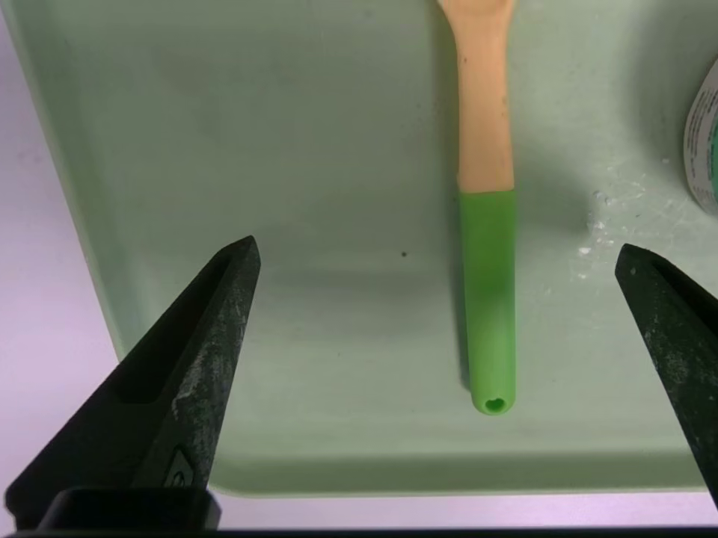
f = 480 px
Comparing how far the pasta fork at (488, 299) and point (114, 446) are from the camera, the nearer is point (114, 446).
